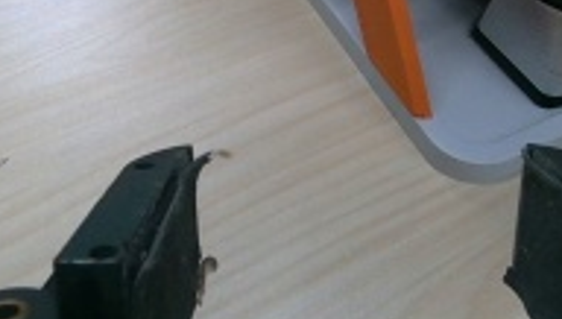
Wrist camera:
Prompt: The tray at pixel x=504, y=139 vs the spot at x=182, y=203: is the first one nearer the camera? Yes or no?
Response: no

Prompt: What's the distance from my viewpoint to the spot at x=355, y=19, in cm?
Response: about 26.9 centimeters

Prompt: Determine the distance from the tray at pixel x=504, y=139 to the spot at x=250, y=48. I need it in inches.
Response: about 4.5 inches

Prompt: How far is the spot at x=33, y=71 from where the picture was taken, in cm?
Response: about 27.9 centimeters

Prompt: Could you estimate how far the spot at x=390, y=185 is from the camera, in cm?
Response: about 23.5 centimeters

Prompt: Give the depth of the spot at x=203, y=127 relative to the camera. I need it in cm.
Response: about 25.6 centimeters

